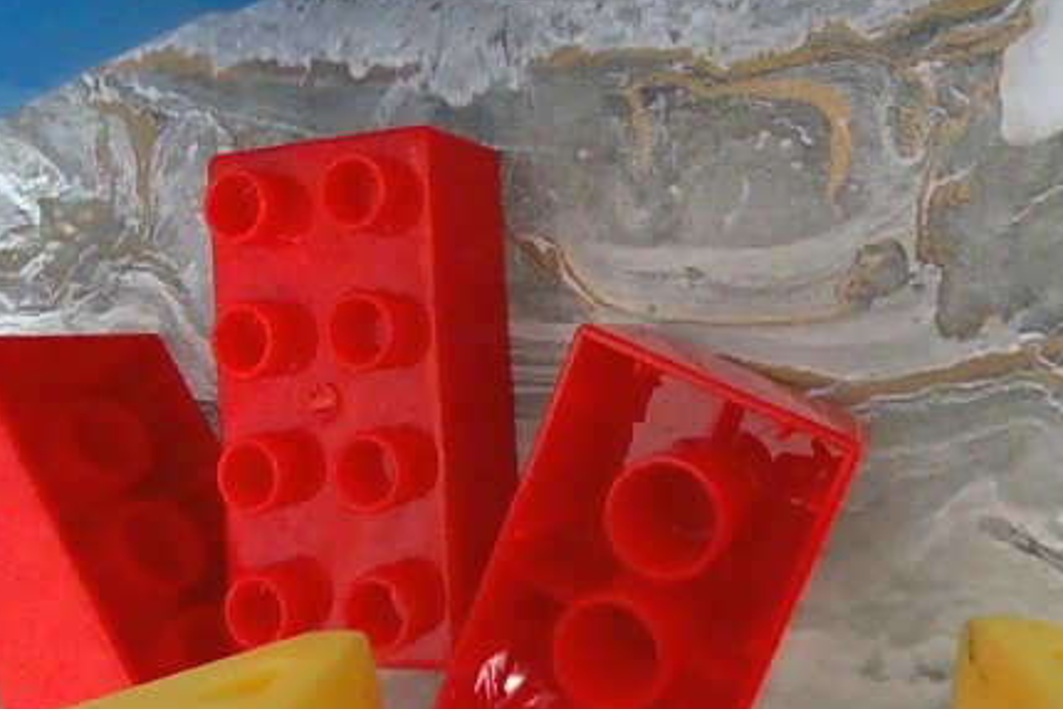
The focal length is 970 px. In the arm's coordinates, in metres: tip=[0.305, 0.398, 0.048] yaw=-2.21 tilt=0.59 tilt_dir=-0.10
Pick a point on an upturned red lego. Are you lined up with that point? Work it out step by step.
Upturned red lego: pixel (616, 626)
Where the gripper would land: (690, 647)
Offset right in the image: about -0.008 m
Offset up in the image: about 0.001 m
Image right, in the arm's axes = (cos(yaw), sin(yaw)) = (cos(-2.21), sin(-2.21)) = (-0.597, -0.803)
Image up, in the arm's axes = (-sin(yaw), cos(yaw)) = (0.803, -0.597)
Move = offset right * image right + offset up * image up = -0.008 * (-0.597, -0.803) + 0.001 * (0.803, -0.597) = (0.006, 0.006) m
New position = tip + move = (0.305, 0.398) + (0.006, 0.006) = (0.311, 0.404) m
Length of the move = sqrt(0.006^2 + 0.006^2) = 0.008 m
Lined up (within 0.02 m)? 0.008 < 0.02, so yes
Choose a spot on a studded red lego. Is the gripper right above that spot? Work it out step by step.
Studded red lego: pixel (344, 391)
Where the gripper would land: (690, 647)
Offset right in the image: about -0.042 m
Offset up in the image: about 0.026 m
Image right, in the arm's axes = (cos(yaw), sin(yaw)) = (cos(-2.21), sin(-2.21)) = (-0.597, -0.803)
Image up, in the arm's axes = (-sin(yaw), cos(yaw)) = (0.803, -0.597)
Move = offset right * image right + offset up * image up = -0.042 * (-0.597, -0.803) + 0.026 * (0.803, -0.597) = (0.046, 0.018) m
New position = tip + move = (0.305, 0.398) + (0.046, 0.018) = (0.351, 0.416) m
Length of the move = sqrt(0.046^2 + 0.018^2) = 0.049 m
Lined up (within 0.02 m)? 0.049 >= 0.02, so no
